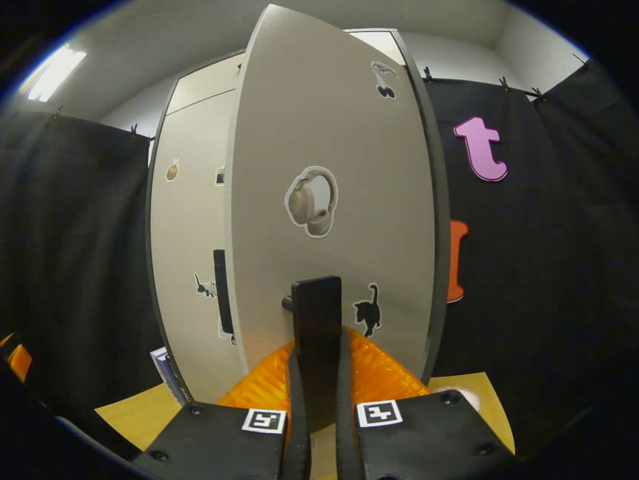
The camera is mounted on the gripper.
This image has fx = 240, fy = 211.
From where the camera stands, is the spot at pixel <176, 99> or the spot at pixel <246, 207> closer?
spot at pixel <246, 207>
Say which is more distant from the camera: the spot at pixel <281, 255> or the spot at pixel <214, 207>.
spot at pixel <214, 207>
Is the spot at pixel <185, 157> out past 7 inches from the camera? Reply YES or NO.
YES
